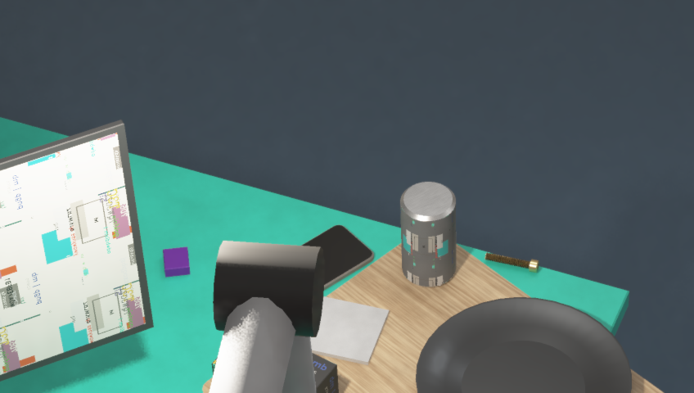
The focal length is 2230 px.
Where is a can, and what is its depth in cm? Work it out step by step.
Location: (428, 233)
Opposite edges: (401, 234), (455, 234)
Apparent size = 455 − 401 = 54 px
Real size ≈ 6.4 cm
Depth = focal length × real size / apparent size = 2230 × 6.4 / 54 = 264.3 cm
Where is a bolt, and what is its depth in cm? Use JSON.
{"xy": [514, 262], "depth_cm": 271.0}
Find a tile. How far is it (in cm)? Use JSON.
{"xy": [349, 331], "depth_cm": 264.6}
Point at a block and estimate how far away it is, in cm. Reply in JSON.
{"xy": [176, 261], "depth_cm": 272.5}
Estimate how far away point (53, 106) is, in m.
4.233
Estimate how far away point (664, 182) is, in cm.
402.8
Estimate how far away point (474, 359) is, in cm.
261.1
